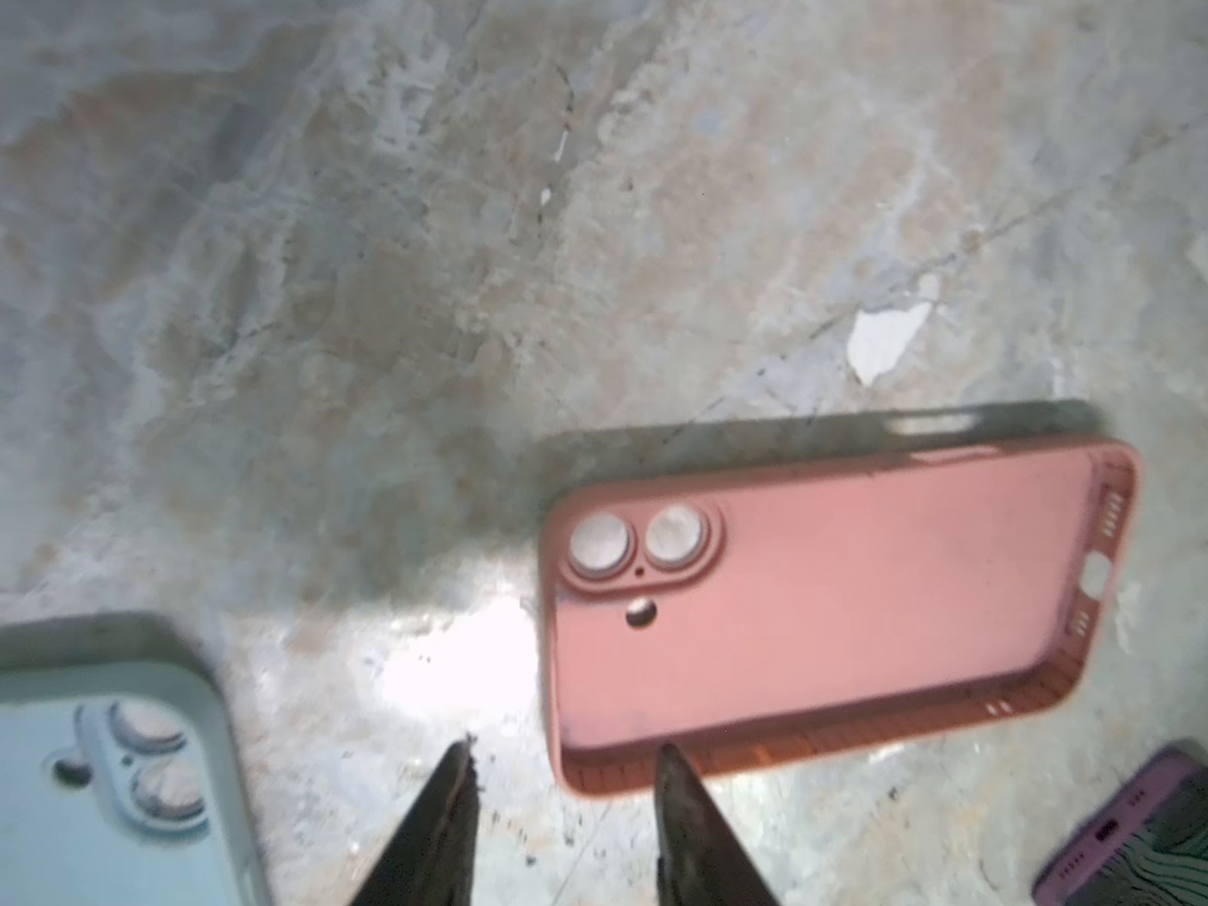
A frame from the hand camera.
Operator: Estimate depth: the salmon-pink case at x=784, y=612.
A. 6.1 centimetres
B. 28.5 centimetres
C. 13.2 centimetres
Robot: C.
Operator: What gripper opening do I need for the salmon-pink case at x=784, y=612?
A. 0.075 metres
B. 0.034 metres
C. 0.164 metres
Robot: A.
